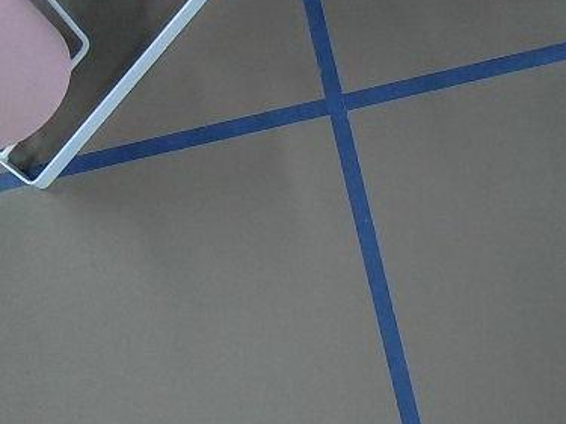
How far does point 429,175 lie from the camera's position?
15.28 inches

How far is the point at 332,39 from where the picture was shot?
40.6 centimetres

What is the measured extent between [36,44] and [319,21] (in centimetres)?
15.4

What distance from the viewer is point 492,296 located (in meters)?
0.38

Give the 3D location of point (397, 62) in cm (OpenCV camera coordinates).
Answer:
(6.5, -8.5, 39.9)

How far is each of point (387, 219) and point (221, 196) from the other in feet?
0.31

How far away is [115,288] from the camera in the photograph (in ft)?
1.32

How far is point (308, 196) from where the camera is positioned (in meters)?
0.40

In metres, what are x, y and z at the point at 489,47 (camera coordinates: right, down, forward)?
(0.117, -0.094, 0.393)

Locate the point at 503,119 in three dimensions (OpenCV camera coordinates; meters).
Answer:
(0.123, -0.052, 0.387)

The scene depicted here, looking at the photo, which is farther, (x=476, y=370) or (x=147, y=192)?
(x=147, y=192)

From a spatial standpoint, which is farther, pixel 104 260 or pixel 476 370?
pixel 104 260

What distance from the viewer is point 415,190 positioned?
38.8 cm

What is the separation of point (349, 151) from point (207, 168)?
0.264 ft

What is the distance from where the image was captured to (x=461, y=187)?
385 millimetres

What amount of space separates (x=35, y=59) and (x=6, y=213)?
0.382 ft

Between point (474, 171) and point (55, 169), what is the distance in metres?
0.23

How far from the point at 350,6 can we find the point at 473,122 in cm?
9.7

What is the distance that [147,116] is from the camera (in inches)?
16.26

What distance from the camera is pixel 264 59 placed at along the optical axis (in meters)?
0.41

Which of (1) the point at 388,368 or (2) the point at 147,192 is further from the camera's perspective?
(2) the point at 147,192
